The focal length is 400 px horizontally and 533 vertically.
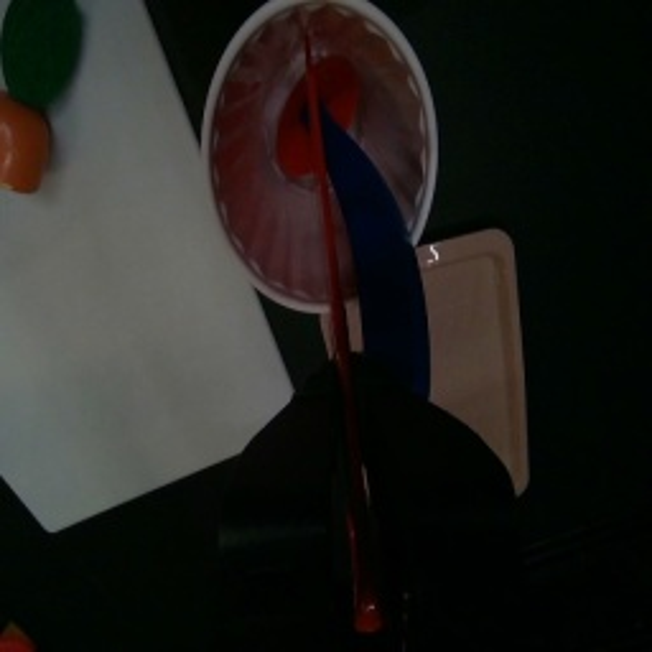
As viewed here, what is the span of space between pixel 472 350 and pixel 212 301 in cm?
22.9

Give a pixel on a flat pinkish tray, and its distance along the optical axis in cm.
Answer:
(485, 332), 35.6 cm

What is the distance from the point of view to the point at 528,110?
0.30 m

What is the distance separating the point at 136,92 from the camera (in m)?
0.27

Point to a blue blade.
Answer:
[385, 255]

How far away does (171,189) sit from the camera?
0.960ft

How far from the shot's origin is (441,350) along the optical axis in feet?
1.18

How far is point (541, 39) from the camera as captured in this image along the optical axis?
28.6 centimetres

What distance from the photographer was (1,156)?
247mm

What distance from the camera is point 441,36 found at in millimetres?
282

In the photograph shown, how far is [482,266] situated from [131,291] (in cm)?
28.7

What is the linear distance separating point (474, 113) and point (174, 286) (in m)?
0.25

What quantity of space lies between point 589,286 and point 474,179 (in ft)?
0.45

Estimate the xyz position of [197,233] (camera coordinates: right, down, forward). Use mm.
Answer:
(-99, -52, 304)

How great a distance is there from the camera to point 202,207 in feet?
0.98

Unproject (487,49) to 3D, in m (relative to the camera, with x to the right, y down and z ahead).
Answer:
(0.115, -0.148, 0.286)
